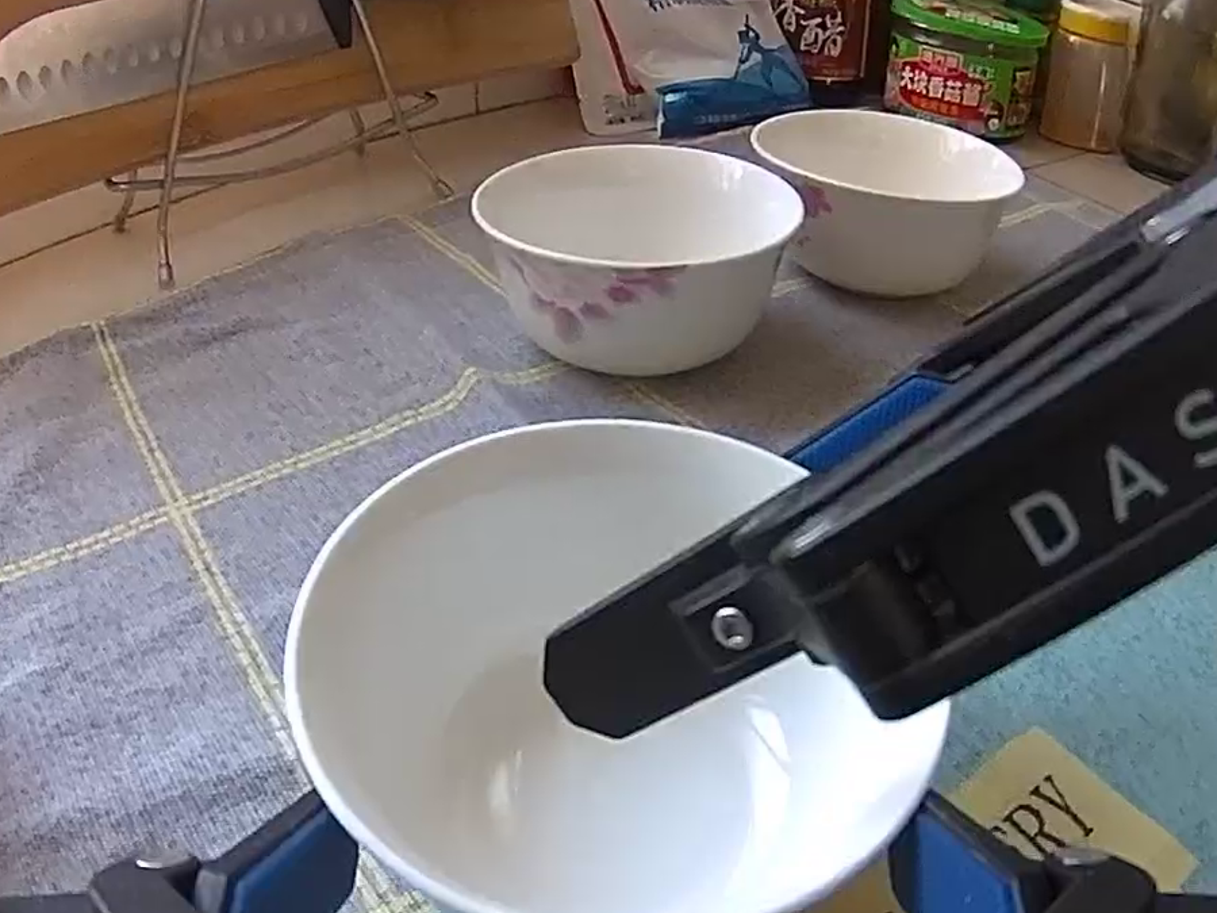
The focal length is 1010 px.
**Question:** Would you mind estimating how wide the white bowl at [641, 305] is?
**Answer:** Approximately 0.088 meters

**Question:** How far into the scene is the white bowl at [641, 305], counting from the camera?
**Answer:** Approximately 0.296 meters

